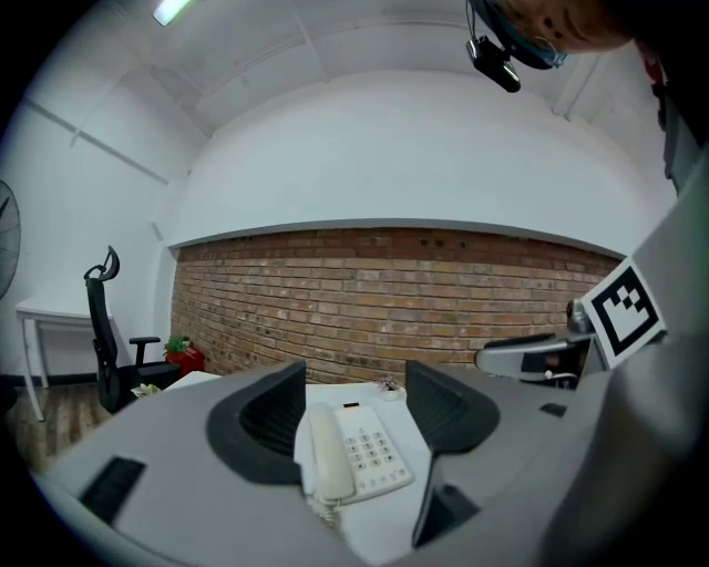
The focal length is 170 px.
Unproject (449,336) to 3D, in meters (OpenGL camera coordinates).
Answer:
(0.411, -0.237, -0.662)

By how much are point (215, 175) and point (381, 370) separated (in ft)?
6.38

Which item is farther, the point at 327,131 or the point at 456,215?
the point at 327,131

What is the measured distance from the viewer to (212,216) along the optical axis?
37.75 inches

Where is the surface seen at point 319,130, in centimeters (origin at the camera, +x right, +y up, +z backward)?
(-23.2, 97.8, -83.8)

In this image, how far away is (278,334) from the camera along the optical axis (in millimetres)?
844

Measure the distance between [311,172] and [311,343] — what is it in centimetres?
90.1

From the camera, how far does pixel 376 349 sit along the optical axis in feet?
2.38

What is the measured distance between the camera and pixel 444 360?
2.128 ft

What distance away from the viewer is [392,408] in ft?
1.40

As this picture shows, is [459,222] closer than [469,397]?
No

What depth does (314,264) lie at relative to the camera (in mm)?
858

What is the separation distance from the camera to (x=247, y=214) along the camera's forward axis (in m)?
0.85

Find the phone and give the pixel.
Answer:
[351, 452]

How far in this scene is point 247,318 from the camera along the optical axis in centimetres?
91.1

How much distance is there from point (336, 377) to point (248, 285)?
0.75 m

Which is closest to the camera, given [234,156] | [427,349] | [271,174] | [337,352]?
[427,349]

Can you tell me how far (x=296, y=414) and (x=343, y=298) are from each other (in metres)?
0.72
